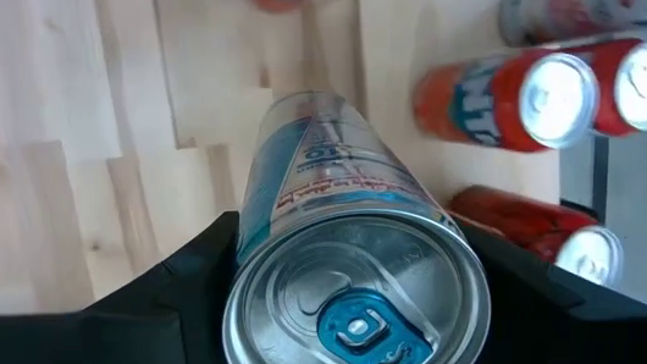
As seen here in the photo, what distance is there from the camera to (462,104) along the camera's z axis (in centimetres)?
26.8

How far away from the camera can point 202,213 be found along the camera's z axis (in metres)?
0.352

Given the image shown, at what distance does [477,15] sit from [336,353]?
0.345 meters

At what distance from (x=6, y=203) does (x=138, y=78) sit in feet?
0.471

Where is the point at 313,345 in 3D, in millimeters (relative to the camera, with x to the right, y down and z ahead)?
(-2, 31, 77)

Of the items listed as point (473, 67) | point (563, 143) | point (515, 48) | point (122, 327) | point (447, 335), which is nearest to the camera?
point (122, 327)

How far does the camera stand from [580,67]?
234mm

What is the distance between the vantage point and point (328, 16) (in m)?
0.351

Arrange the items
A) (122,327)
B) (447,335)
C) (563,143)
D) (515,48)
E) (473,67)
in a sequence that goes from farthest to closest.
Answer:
1. (515,48)
2. (473,67)
3. (563,143)
4. (447,335)
5. (122,327)

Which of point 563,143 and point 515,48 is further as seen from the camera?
point 515,48

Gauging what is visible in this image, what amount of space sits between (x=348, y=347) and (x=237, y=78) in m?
0.300

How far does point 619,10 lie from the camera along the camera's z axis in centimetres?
24.9

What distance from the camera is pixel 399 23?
32.4 cm

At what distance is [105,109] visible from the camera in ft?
1.037

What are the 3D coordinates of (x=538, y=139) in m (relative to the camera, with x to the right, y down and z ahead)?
(0.126, -0.025, 0.233)

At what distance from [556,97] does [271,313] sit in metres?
0.227

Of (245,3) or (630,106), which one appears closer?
(630,106)

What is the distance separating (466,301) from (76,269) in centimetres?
35.1

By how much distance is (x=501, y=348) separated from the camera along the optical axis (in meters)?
0.080

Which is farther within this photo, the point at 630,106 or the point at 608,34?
the point at 608,34

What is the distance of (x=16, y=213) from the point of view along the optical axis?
0.312m

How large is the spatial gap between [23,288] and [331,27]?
34.4 cm

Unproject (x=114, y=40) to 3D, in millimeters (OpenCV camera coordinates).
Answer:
(-168, -113, 309)
